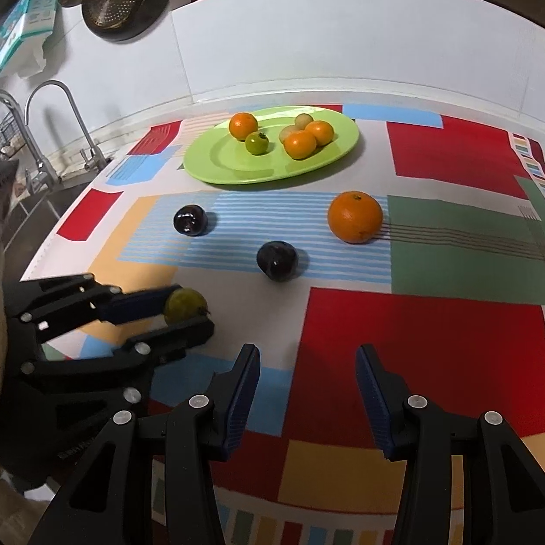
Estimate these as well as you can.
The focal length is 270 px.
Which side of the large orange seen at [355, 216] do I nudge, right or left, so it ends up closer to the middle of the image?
right
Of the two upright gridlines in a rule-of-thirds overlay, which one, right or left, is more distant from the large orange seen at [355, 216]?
left
